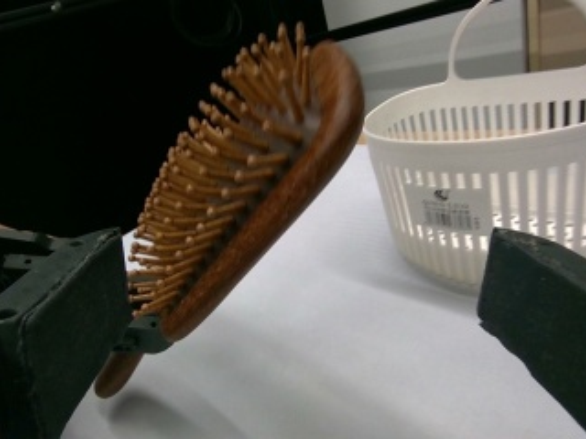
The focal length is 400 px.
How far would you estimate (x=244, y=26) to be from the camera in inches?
57.56

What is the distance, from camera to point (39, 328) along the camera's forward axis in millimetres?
59

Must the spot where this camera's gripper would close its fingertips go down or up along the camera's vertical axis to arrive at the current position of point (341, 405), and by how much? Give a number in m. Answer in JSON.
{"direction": "down", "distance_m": 0.090}

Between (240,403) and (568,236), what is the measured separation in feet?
0.65

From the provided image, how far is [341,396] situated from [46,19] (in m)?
1.25

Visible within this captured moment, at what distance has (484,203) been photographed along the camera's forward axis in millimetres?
216

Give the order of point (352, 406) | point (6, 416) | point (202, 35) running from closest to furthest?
point (6, 416)
point (352, 406)
point (202, 35)

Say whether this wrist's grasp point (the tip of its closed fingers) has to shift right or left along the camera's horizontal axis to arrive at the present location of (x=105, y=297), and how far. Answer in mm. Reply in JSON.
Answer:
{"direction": "left", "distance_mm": 40}

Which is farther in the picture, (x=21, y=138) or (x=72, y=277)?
(x=21, y=138)

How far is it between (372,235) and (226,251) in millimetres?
230

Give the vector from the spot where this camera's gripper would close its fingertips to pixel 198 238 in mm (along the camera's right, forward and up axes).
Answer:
(-34, 24, 0)

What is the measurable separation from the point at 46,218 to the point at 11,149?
0.716ft

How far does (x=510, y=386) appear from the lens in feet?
0.64

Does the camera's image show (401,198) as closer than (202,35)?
Yes

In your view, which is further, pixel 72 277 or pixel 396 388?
pixel 396 388

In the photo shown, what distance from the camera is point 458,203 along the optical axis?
0.740 ft

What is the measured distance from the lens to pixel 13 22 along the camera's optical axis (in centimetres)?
98.1

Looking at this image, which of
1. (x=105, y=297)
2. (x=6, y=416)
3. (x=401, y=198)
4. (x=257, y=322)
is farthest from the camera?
(x=257, y=322)

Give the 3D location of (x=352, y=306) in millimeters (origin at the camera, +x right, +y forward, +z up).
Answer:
(40, 273, -59)

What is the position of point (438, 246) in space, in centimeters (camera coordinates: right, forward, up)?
(9.0, 25.4, -1.7)

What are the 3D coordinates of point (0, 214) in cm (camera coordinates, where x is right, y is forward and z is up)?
(-82.4, 106.4, 1.3)

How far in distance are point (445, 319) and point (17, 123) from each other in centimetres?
122.8

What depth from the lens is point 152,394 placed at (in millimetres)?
248

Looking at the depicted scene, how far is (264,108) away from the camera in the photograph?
0.13m

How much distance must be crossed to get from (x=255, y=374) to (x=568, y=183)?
198 millimetres

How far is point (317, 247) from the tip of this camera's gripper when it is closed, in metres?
0.24

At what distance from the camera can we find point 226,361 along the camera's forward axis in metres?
0.26
